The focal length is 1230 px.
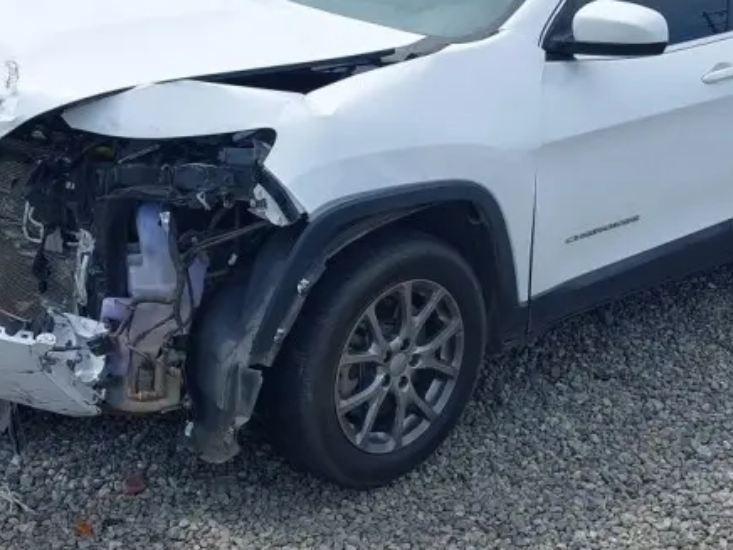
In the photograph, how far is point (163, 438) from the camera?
164 inches

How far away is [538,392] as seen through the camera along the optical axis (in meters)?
4.69

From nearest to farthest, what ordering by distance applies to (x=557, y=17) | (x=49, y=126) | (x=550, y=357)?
(x=49, y=126)
(x=557, y=17)
(x=550, y=357)

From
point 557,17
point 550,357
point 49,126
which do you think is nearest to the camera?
point 49,126

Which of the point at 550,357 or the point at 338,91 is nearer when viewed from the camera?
the point at 338,91

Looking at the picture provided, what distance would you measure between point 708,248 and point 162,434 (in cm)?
224

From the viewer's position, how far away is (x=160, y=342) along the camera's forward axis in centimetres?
354

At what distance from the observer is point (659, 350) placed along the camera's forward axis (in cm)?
510

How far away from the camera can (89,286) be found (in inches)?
137

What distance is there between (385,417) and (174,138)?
1.19m

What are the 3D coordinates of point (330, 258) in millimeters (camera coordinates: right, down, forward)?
(-107, -51, 3668)

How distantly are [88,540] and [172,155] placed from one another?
1164mm

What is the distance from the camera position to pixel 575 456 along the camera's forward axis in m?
4.29

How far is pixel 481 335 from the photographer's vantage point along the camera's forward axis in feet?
13.4

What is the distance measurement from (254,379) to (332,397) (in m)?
0.29

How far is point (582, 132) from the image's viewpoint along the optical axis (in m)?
4.11

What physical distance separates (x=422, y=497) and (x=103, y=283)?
1265mm

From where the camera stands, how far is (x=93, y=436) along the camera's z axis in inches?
163

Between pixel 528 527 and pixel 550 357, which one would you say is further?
pixel 550 357

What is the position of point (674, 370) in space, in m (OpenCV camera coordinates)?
(1.24, 0.38, 4.94)

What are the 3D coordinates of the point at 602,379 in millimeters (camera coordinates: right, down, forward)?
(924, 406, 4830)

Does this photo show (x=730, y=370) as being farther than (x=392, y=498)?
Yes

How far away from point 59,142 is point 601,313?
2737mm
